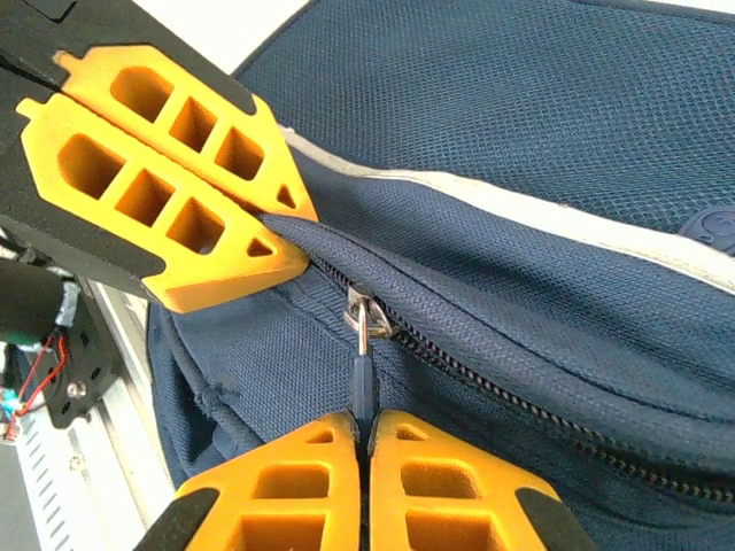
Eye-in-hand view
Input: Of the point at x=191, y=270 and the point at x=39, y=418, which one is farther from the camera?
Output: The point at x=39, y=418 lies farther out.
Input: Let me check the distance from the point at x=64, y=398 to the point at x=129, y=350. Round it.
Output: Straight line: 6 cm.
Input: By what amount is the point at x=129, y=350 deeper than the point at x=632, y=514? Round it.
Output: The point at x=129, y=350 sits 22 cm further back.
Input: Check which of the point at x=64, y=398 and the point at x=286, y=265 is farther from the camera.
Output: The farther one is the point at x=64, y=398.
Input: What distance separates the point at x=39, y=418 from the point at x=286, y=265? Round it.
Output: Around 36 cm.
